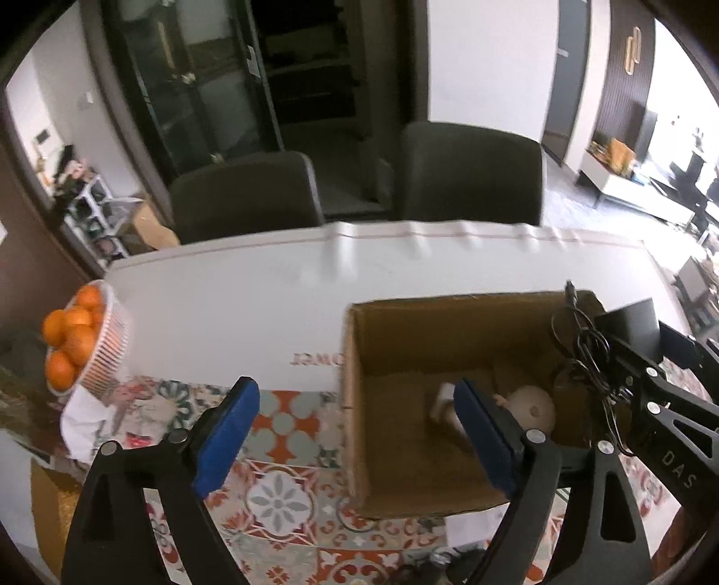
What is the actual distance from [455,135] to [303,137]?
2463 millimetres

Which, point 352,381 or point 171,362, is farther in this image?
point 171,362

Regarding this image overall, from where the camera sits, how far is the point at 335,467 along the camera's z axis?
27.1 cm

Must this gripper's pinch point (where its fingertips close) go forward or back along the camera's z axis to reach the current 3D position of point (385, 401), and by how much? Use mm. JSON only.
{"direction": "forward", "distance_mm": 166}

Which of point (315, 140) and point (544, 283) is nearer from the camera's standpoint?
point (544, 283)

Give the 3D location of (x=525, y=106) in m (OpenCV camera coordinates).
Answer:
(0.786, -0.923, 0.848)

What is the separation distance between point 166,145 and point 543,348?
5.903ft

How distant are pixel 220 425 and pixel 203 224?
594 millimetres

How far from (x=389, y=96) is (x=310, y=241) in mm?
1121

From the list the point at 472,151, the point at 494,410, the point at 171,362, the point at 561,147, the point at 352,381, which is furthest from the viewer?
the point at 561,147

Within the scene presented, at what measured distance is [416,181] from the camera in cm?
58.0

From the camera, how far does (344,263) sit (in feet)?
1.426

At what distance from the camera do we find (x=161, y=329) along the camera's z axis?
39.8 cm

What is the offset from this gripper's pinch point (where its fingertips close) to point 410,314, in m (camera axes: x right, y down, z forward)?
(0.041, -0.028, 0.075)

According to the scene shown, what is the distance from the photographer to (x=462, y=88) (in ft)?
2.748

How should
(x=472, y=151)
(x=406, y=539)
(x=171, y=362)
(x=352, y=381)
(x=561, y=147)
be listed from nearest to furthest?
(x=352, y=381) → (x=406, y=539) → (x=171, y=362) → (x=472, y=151) → (x=561, y=147)

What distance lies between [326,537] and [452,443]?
0.178m

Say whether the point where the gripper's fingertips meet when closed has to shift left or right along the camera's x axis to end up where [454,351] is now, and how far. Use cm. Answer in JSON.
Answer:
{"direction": "right", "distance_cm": 9.9}

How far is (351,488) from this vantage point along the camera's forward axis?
134 mm

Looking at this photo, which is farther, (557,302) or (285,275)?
(285,275)

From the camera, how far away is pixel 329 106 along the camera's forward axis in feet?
8.045

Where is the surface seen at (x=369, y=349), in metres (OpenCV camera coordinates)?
(0.012, 0.040, 0.254)

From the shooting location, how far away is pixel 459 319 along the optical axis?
212mm

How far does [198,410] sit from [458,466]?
33.5 centimetres

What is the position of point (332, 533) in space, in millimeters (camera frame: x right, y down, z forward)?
(-26, 248, 226)

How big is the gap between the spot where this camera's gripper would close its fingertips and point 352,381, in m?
0.054

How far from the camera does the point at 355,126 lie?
2487mm
